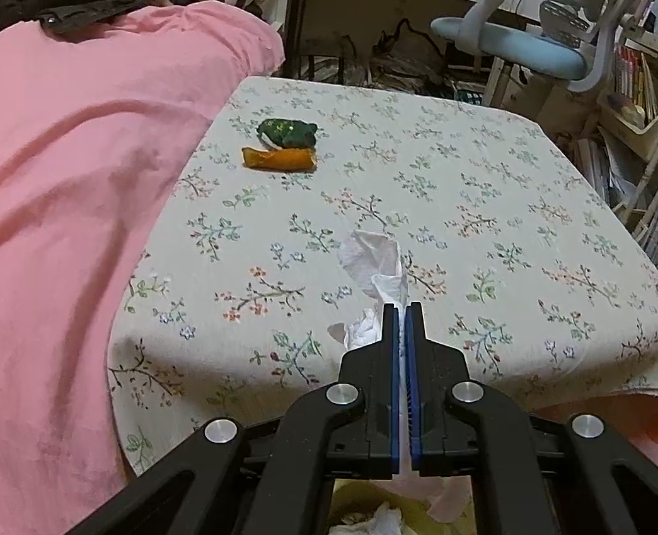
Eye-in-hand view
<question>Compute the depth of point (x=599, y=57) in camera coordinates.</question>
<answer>Maybe 64.0 cm.</answer>
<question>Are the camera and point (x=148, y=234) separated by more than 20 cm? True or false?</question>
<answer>true</answer>
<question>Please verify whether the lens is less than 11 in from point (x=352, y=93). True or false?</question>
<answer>false</answer>
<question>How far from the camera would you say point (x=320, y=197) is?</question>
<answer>I'd say 35.1 cm.</answer>
